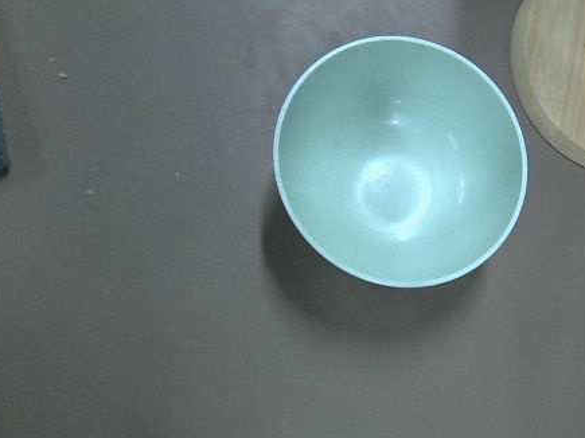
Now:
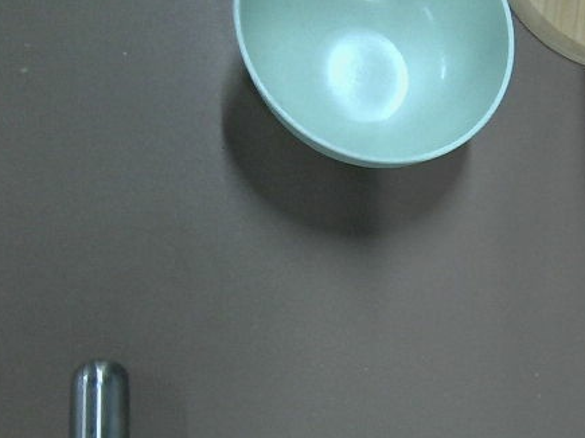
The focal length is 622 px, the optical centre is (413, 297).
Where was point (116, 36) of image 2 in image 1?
[170, 159]
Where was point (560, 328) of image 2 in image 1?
[569, 424]
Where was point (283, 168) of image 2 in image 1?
[314, 276]
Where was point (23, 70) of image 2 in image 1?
[89, 192]
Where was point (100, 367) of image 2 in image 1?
out of view
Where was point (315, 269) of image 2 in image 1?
[340, 369]
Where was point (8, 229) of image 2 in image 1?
[71, 334]
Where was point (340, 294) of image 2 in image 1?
[363, 393]
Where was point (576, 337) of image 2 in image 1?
[584, 433]
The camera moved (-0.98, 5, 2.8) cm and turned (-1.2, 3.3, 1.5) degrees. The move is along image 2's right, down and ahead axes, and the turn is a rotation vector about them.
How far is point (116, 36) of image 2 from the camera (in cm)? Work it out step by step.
Match in image 1: (170, 159)
Lens distortion: small
Corrected for the turn = (170, 159) rotated by (1.2, -3.3, -1.5) degrees = (123, 149)
Disparity in y = 149 - 36 = 113 px
Pixels from centre = 149 - 297 = -148 px
Depth = (focal length · move down - pixels from centre · move ahead) / disparity = (622 · 5 - (-148) · 2.8) / 113 = (3110 - (-414.4)) / 113 = 3524.4 / 113 = 31.2 cm
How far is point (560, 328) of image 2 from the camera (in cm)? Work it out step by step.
Match in image 1: (569, 424)
Lens distortion: small
Corrected for the turn = (569, 424) rotated by (1.2, -3.3, -1.5) degrees = (534, 405)
Disparity in y = 405 - 328 = 77 px
Pixels from centre = 405 - 297 = 108 px
Depth = (focal length · move down - pixels from centre · move ahead) / disparity = (622 · 5 - 108 · 2.8) / 77 = (3110 - 302.4) / 77 = 2807.6 / 77 = 36.5 cm
